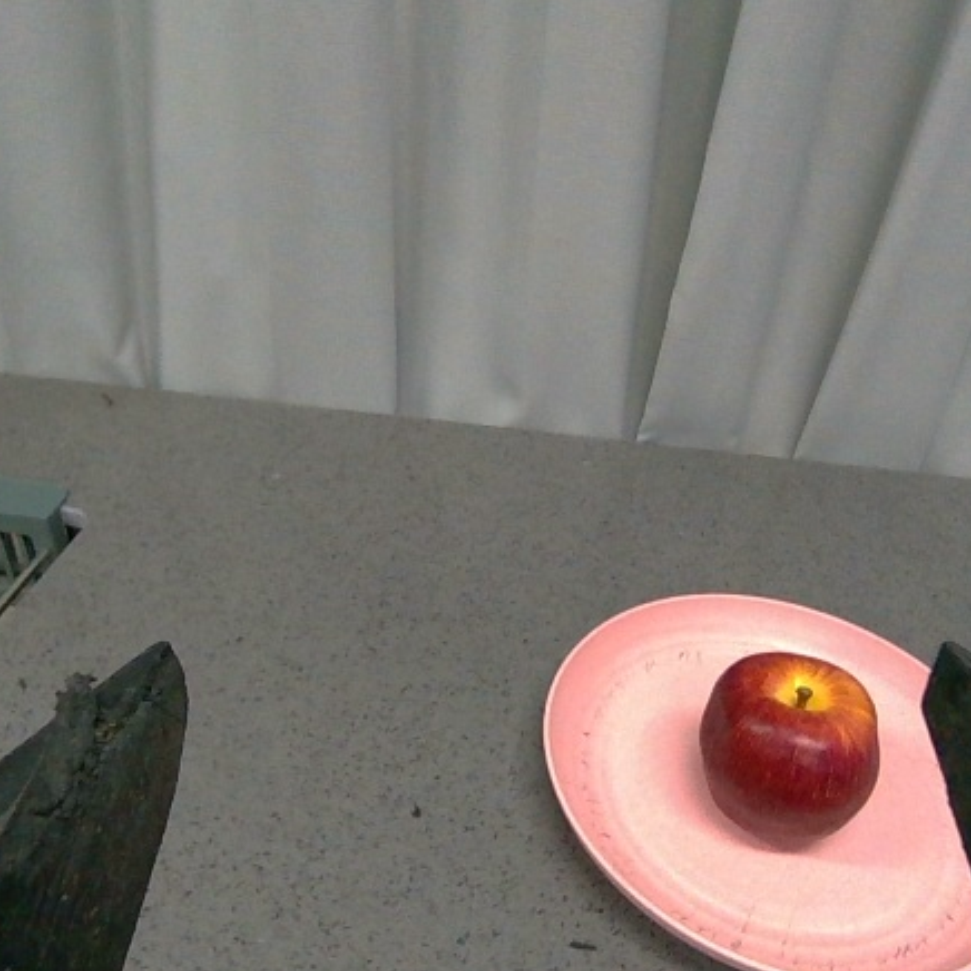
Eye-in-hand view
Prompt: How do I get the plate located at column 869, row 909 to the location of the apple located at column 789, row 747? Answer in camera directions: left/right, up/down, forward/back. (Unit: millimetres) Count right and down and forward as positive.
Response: -40, -74, -13

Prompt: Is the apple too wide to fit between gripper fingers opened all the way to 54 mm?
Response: Yes.

